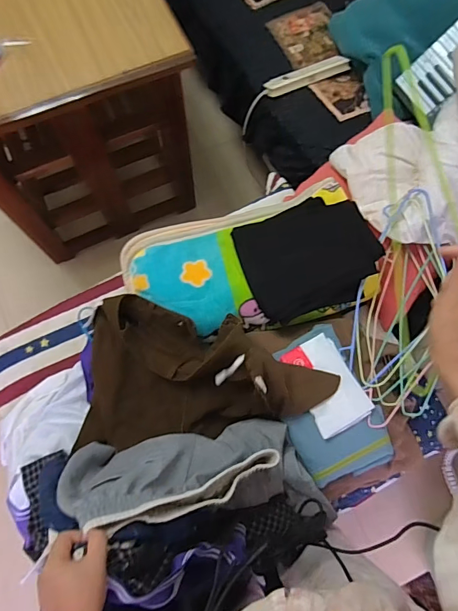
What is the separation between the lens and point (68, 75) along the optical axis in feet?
2.842

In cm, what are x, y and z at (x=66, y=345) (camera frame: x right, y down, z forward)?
(-39.8, 9.8, 99.9)

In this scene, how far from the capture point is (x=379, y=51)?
3.740ft

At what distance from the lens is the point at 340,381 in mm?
821

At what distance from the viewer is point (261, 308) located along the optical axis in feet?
2.910

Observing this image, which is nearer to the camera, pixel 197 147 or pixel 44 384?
pixel 44 384

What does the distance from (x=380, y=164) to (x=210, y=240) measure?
0.438 meters

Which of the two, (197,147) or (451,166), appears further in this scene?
(197,147)

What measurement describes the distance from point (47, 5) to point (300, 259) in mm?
808

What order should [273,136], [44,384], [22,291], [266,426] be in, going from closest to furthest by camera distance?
[266,426], [44,384], [273,136], [22,291]

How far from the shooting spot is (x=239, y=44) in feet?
4.083

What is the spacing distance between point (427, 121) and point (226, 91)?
2.031 ft

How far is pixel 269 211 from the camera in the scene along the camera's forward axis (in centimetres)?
94.3

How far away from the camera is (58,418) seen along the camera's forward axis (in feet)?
2.923

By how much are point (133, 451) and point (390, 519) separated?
35.09 inches

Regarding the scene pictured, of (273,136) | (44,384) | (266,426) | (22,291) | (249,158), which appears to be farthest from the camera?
(22,291)

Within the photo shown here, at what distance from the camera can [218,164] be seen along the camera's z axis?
1.630 m

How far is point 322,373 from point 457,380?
0.428 m

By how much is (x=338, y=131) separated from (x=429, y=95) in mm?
243

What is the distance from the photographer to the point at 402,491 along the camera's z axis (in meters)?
1.216

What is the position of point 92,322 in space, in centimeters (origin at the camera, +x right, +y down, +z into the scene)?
(-28.5, 3.6, 85.3)

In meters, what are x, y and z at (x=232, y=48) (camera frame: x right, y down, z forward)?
(0.010, -0.789, 1.256)

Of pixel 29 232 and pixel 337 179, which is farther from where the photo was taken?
pixel 29 232
